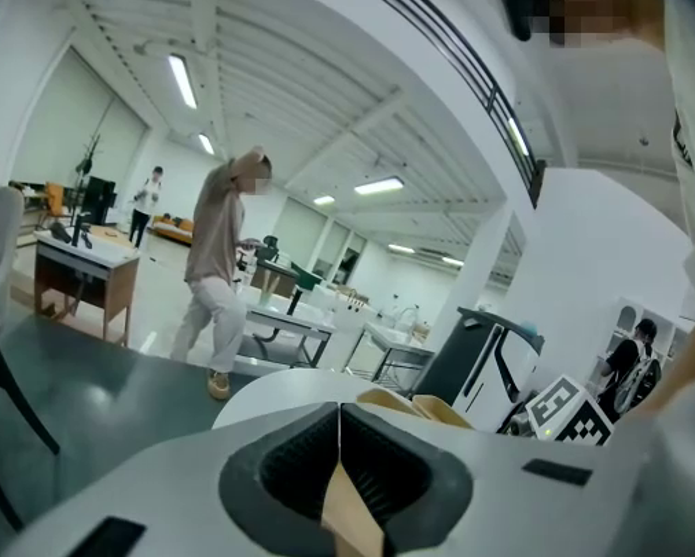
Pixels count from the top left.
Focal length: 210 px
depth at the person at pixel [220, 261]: 1.0 m
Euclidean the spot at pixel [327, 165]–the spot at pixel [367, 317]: 3.3 m
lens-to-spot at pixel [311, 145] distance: 3.3 m
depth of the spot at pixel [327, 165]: 3.9 m
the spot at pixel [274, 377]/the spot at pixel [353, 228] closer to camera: The spot at pixel [274, 377]
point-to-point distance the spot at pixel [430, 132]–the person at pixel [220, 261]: 2.4 m
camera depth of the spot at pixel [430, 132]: 2.0 m
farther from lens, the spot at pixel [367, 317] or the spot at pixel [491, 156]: The spot at pixel [367, 317]
